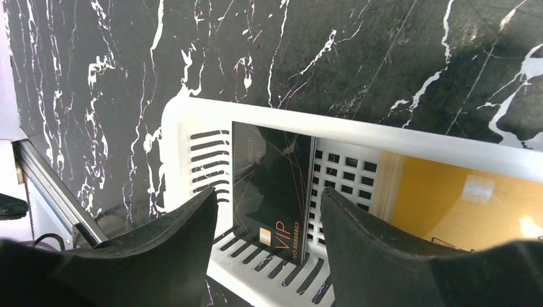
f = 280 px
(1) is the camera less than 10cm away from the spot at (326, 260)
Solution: nope
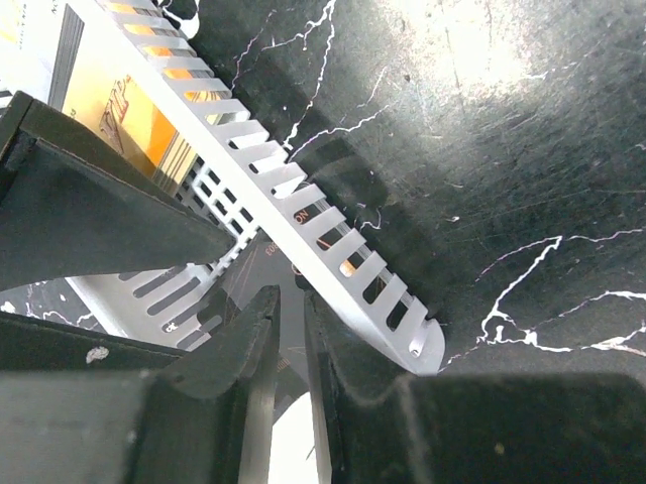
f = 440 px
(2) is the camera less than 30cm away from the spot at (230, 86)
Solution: yep
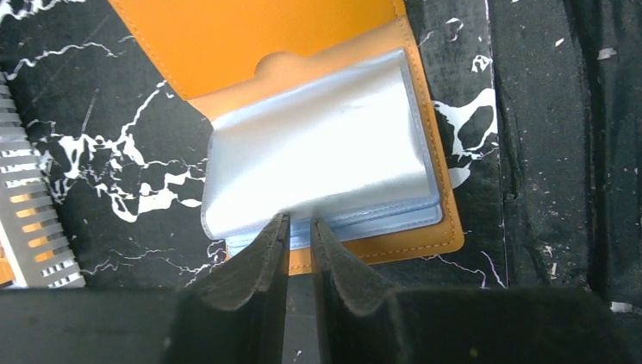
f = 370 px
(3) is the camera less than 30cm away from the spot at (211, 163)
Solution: yep
